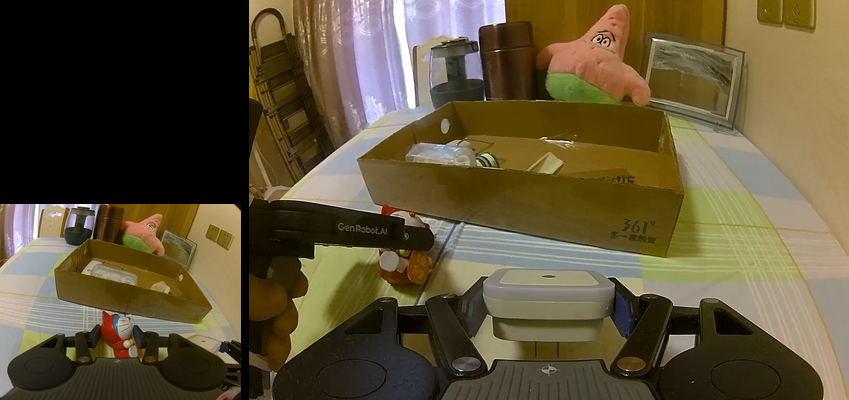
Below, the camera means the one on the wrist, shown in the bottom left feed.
estimated depth of the red figurine @ (x=119, y=334)	12.7 centimetres
closer: point (x=142, y=218) or the cardboard box @ (x=132, y=300)	The cardboard box @ (x=132, y=300)
point (x=166, y=234) to point (x=156, y=386) depth separation	44.4 centimetres
the red figurine @ (x=119, y=334) to the cardboard box @ (x=132, y=300) straight line	7.2 centimetres
front-most of point (x=165, y=277), point (x=168, y=334)	Point (x=168, y=334)
point (x=193, y=314) z distance from camera	20.7 centimetres
